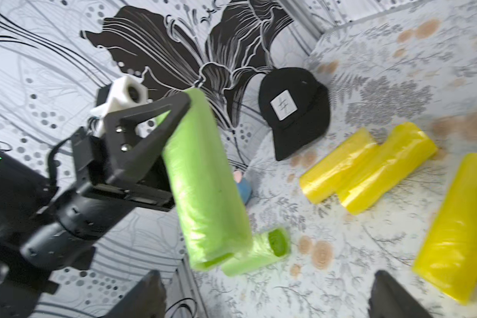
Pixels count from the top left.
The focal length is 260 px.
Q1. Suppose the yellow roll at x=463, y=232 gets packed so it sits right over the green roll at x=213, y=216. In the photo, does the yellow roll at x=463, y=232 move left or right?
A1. left

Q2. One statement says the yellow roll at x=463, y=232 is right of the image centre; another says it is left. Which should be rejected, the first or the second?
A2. the second

